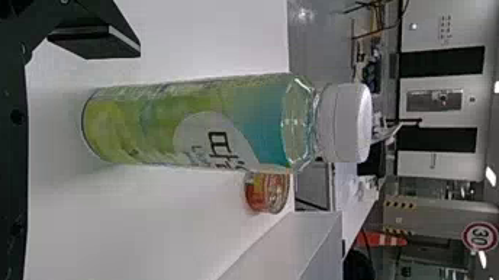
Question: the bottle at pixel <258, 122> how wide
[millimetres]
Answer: 48mm.

